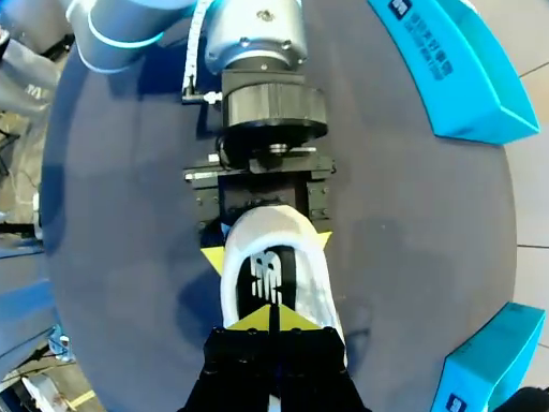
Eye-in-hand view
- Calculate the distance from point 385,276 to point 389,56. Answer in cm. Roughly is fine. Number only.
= 37
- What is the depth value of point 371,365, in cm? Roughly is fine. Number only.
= 25
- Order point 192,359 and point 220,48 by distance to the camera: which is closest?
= point 220,48
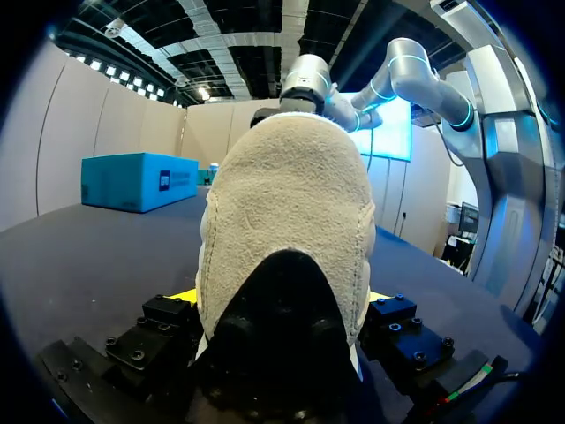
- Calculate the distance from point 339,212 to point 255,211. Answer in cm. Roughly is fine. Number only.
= 3
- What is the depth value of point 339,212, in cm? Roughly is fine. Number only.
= 7
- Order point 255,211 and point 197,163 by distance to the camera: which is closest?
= point 255,211
